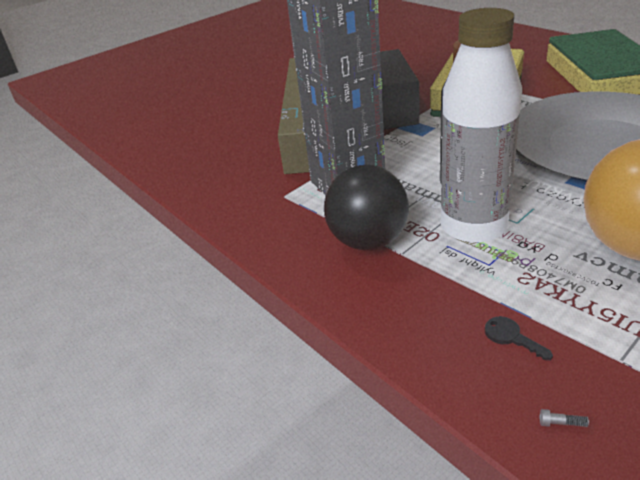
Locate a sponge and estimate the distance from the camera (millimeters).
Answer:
[597,61], 557 millimeters

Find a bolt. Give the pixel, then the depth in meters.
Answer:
(562, 419), 0.282 meters

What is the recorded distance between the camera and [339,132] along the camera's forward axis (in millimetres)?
413

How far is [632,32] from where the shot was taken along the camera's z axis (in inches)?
102.90

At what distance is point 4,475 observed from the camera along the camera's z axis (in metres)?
1.146

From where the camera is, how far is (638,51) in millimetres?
566

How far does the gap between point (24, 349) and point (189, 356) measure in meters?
0.414

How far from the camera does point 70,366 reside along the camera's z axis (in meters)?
1.359

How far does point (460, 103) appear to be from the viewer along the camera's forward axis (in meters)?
0.350

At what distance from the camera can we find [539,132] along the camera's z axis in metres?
0.495

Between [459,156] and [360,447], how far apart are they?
864mm

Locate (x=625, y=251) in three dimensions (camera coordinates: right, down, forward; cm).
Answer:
(18.1, 0.7, 35.4)

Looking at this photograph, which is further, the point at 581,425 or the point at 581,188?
the point at 581,188

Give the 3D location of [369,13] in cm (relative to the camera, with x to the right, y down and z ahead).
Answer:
(3.1, -14.3, 37.8)

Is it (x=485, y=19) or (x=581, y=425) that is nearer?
(x=581, y=425)

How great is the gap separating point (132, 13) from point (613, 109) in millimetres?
3750

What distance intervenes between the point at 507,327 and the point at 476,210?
0.086 meters

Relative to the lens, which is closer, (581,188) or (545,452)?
(545,452)

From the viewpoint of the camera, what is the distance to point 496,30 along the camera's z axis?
1.069 ft
